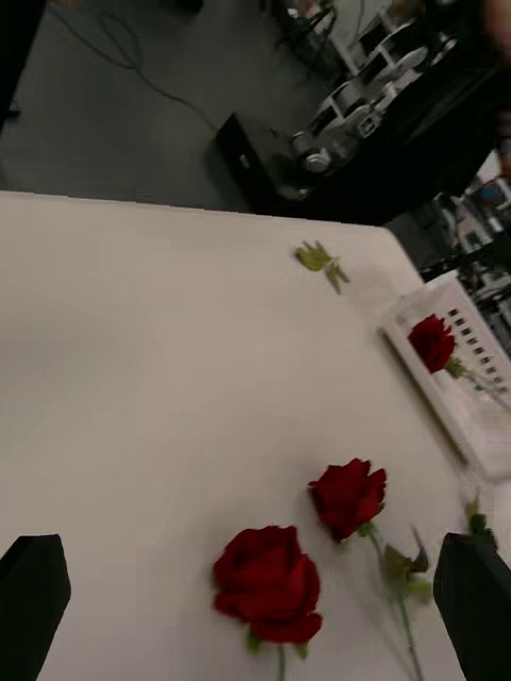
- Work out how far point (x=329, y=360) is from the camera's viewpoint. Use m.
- Approximately 0.622 metres
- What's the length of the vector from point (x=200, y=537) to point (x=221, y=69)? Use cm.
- Approximately 343.2 centimetres
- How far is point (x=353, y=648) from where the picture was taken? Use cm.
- Approximately 39.9 centimetres
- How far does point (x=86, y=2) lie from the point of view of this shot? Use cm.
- Approximately 219.1 centimetres
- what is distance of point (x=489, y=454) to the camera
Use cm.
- Approximately 81.0 centimetres
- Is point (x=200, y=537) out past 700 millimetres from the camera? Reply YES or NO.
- NO
